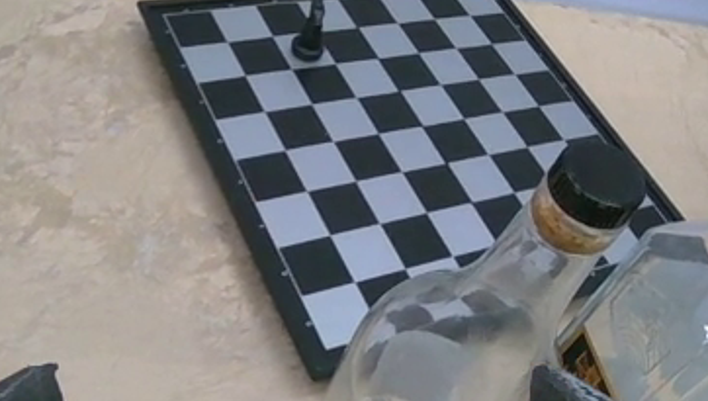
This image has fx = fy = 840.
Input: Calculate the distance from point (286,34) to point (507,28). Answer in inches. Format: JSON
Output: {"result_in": 7.7}
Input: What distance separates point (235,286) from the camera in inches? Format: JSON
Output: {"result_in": 19.7}
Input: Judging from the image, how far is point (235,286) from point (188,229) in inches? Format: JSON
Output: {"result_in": 1.9}
